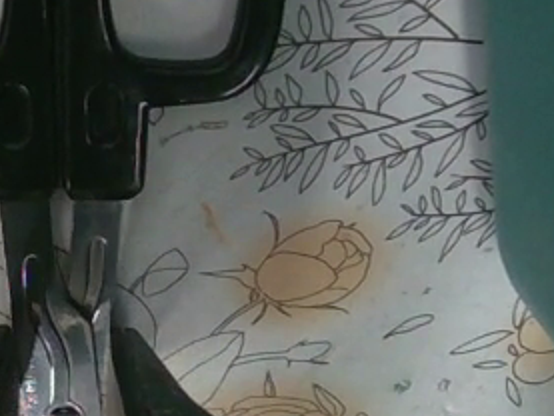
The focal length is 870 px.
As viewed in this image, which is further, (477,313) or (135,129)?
(477,313)

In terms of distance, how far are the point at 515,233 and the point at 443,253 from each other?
0.041 ft

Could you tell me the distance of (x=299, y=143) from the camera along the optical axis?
0.14m

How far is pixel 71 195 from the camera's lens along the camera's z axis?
12.9 cm

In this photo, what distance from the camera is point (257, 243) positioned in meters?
0.14

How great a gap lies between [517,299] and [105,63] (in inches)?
3.23

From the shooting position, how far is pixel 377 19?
13.2 centimetres

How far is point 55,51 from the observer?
0.12 m

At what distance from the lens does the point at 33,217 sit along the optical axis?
0.13 meters

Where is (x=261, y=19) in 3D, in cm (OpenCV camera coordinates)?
(-0.3, -2.6, 12.5)

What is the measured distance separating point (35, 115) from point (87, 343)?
0.137ft

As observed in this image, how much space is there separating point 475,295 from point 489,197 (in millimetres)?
19

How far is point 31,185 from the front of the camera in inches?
4.99

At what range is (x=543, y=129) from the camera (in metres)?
0.13

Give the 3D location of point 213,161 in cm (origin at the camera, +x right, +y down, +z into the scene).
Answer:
(-1.0, -0.7, 13.7)

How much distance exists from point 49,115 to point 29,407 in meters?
0.05

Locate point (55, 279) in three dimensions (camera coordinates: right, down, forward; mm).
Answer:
(-36, 12, 137)

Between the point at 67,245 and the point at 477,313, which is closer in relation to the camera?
the point at 67,245

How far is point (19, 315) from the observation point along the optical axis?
137 mm

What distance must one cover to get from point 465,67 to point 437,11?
0.033 feet
